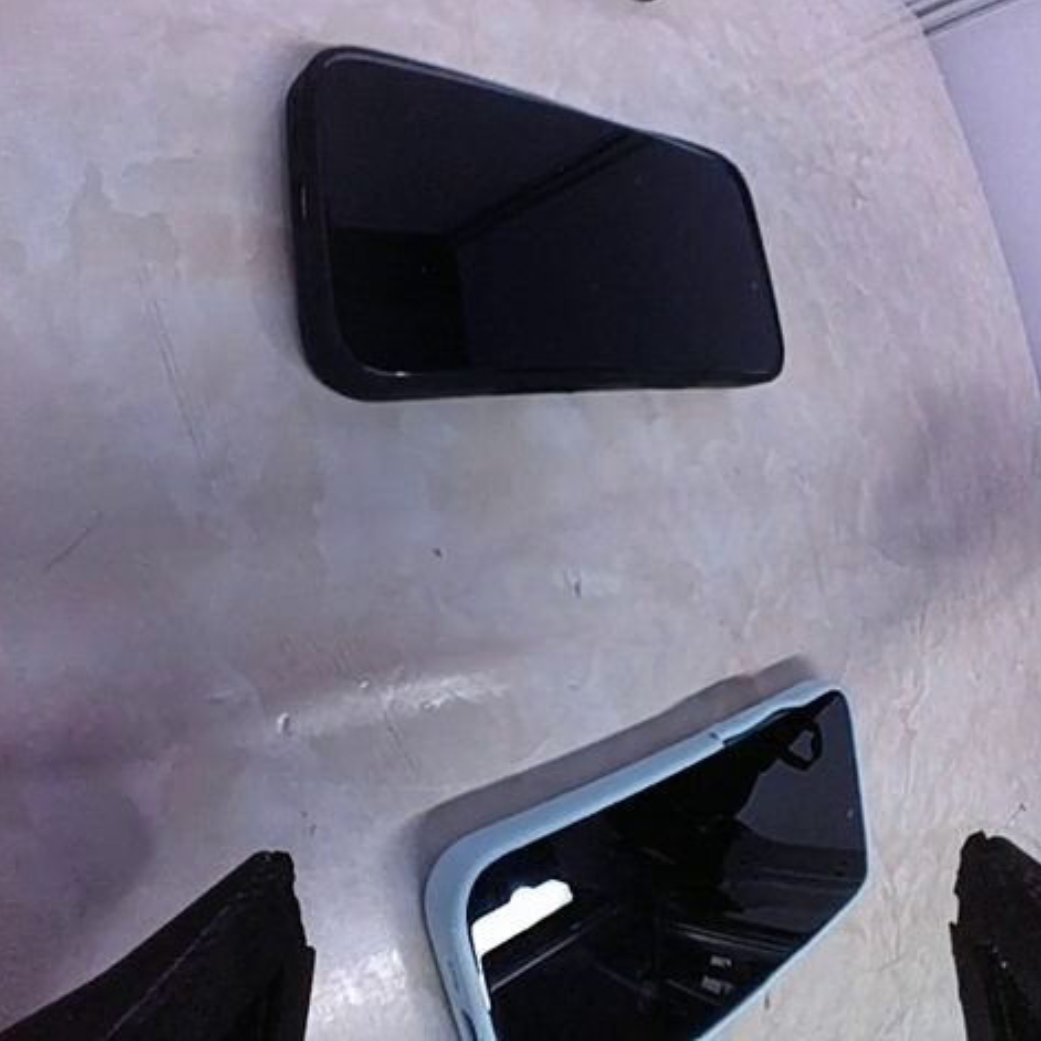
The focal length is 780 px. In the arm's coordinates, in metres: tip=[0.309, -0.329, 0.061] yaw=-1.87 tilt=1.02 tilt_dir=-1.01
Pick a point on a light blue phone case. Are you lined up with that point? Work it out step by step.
Light blue phone case: at (476, 852)
Going straight down, the gripper lands at: (405, 842)
Error right in the image ≈ 0.010 m
Error up in the image ≈ -0.002 m
Image right, in the arm's axes = (cos(yaw), sin(yaw)) = (cos(-1.87), sin(-1.87)) = (-0.295, -0.956)
Image up, in the arm's axes = (-sin(yaw), cos(yaw)) = (0.956, -0.295)
Move = error right · image right + error up · image up = 0.010 · (-0.295, -0.956) + (-0.002) · (0.956, -0.295) = (-0.005, -0.009) m
New position = tip + move = (0.309, -0.329) + (-0.005, -0.009) = (0.304, -0.338) m
Distance to move = √((-0.005)² + (-0.009)²) = 0.010 m
Lined up (within 0.02 m)? 0.010 < 0.02, so yes
